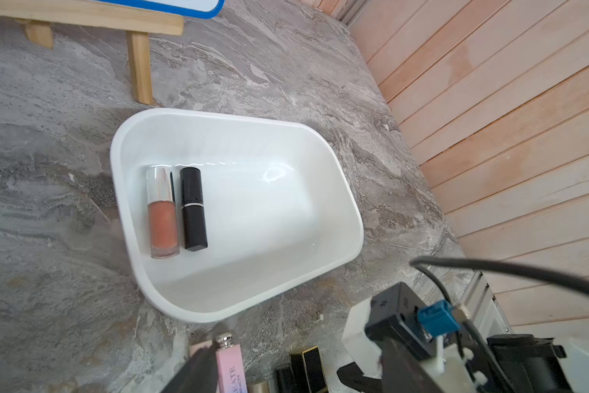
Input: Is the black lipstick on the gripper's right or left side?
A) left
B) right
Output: A
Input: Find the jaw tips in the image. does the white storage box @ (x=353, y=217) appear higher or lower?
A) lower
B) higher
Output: B
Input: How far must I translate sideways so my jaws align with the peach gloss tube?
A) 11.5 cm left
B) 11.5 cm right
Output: A
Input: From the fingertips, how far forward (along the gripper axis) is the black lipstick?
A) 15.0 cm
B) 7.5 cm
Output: A
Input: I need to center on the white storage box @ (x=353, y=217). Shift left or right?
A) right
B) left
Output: A
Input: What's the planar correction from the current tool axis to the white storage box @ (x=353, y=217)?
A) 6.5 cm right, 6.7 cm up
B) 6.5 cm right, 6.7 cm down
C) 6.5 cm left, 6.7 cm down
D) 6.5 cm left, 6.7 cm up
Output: B
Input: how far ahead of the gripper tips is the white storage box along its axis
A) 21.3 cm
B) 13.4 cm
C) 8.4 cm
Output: A
